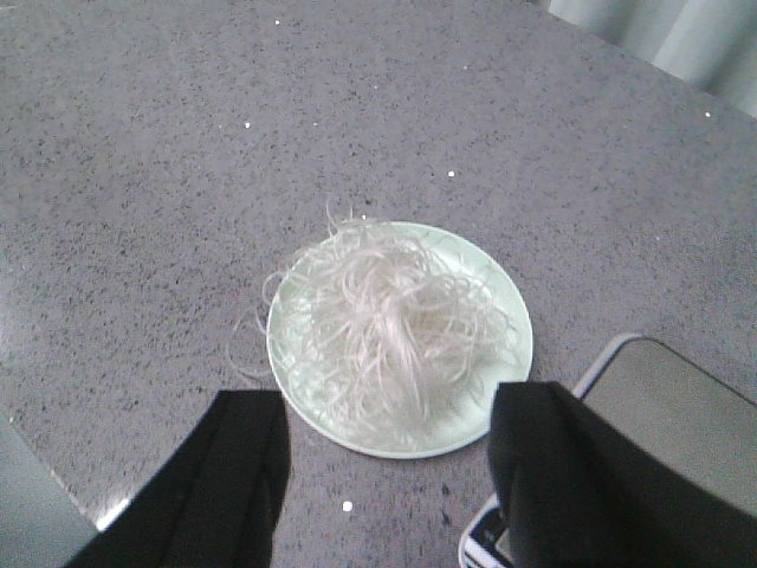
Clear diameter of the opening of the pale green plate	17.2 centimeters
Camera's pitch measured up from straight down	32 degrees
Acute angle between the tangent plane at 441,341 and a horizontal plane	39 degrees
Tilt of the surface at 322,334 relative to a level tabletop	70 degrees
